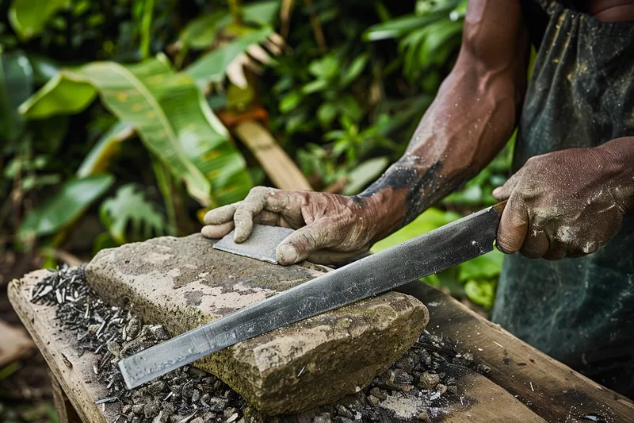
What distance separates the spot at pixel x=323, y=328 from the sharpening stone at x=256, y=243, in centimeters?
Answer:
20.0 cm
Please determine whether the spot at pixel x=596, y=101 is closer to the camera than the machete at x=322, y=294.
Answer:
no
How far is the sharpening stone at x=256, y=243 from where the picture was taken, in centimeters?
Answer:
100.2 cm
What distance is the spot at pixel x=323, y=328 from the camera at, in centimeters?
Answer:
83.6 cm
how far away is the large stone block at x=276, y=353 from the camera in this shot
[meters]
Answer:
0.806 m
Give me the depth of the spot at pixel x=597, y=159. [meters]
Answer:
0.940 m
